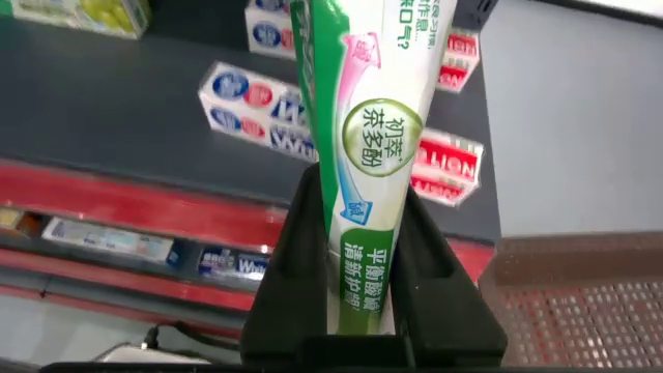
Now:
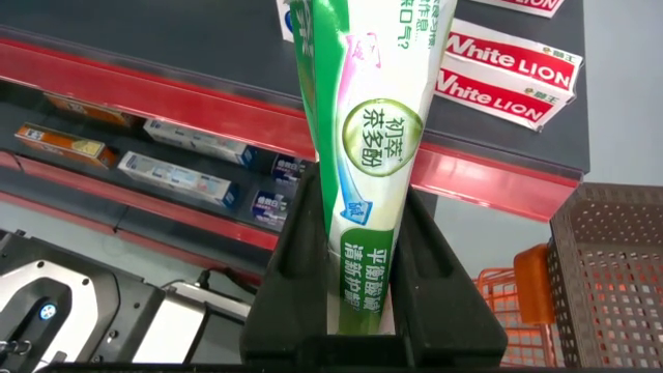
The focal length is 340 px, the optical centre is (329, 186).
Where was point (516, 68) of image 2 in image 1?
[428, 162]
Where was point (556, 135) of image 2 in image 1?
[470, 212]
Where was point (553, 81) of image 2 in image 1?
[461, 171]
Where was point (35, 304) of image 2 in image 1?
out of view
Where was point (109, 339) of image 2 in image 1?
out of view
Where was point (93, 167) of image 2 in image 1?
[12, 238]
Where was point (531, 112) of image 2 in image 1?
[448, 193]
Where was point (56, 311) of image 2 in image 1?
out of view
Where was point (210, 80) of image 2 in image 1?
[138, 179]
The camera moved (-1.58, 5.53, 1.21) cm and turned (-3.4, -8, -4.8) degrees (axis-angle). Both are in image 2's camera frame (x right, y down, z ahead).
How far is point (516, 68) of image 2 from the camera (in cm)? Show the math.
Match in image 1: (428, 162)
Lens distortion: small
Corrected for the turn = (428, 162) rotated by (3.4, 8, 4.8) degrees = (485, 151)
Disparity in y = 151 - 68 = 83 px
Pixels from centre = 151 - 186 = -35 px
Depth = (focal length · move down - pixels from centre · move ahead) / disparity = (340 · 5.53 - (-35) · 1.21) / 83 = (1880.2 - (-42.35)) / 83 = 1922.55 / 83 = 23.2 cm
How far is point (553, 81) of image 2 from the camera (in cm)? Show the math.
Match in image 1: (461, 171)
Lens distortion: small
Corrected for the turn = (461, 171) rotated by (3.4, 8, 4.8) degrees = (521, 163)
Disparity in y = 163 - 81 = 82 px
Pixels from centre = 163 - 186 = -23 px
Depth = (focal length · move down - pixels from centre · move ahead) / disparity = (340 · 5.53 - (-23) · 1.21) / 82 = (1880.2 - (-27.83)) / 82 = 1908.03 / 82 = 23.3 cm
